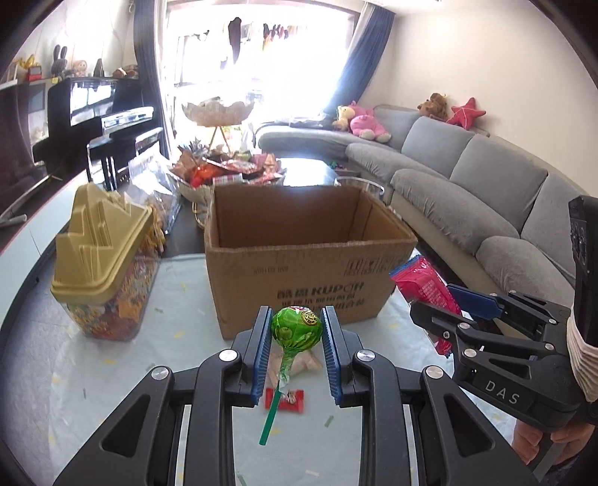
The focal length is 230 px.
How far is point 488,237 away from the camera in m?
0.709

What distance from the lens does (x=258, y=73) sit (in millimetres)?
3009

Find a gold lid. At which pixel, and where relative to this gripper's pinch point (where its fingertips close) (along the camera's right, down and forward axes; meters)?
[105, 269], offset (-0.223, -0.017, 0.070)

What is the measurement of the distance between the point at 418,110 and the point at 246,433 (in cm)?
256.0

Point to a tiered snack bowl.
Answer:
(221, 157)

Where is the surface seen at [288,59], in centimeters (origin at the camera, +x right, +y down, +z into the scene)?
(-11.7, -293.5, 254.6)

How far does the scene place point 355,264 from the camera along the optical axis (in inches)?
9.23

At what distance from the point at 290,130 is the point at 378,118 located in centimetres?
119.2

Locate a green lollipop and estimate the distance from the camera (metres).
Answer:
(296, 329), 0.104 metres

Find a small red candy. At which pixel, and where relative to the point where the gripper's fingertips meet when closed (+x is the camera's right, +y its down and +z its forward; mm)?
(288, 400), offset (-8, 122, 81)

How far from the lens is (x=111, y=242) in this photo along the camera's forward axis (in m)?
0.223

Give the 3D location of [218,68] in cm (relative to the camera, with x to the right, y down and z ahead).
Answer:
(-123.2, -295.9, 262.1)

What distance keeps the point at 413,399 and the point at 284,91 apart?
4294 mm

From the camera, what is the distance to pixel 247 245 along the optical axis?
1.178 feet

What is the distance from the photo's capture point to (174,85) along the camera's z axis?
2.739m

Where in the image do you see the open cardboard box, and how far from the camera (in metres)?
[299, 254], 0.207 metres

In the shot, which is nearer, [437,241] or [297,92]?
[437,241]

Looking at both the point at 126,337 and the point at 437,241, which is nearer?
the point at 126,337

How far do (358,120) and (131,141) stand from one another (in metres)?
2.164

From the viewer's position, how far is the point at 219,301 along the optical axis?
0.733 feet

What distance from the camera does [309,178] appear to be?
31.82 inches

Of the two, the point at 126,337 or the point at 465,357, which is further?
the point at 126,337

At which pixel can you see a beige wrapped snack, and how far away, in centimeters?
(305,361), 24.1 centimeters
